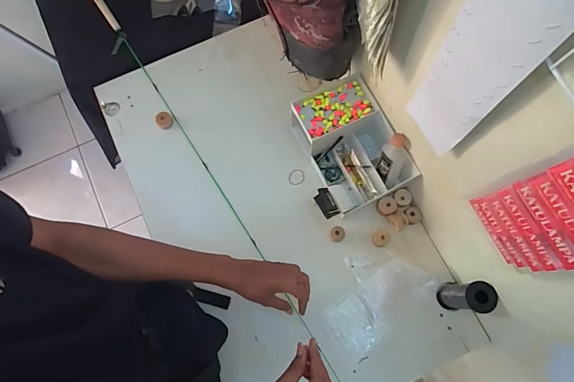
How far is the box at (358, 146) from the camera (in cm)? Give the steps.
Opposite edges: (325, 88), (374, 203)
True size ≈ 24.4 cm
Apparent size = √((374 − 325)² + (203 − 88)²) = 125 px
Focal length ≈ 360 px
Depth = focal length × true size ÷ apparent size = 360 × 24.4 ÷ 125 = 70.3 cm
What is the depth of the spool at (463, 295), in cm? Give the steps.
Opposite edges: (436, 292), (499, 300)
True size ≈ 10.9 cm
Apparent size = √((499 − 436)² + (300 − 292)²) = 64 px
Depth = focal length × true size ÷ apparent size = 360 × 10.9 ÷ 64 = 61.3 cm
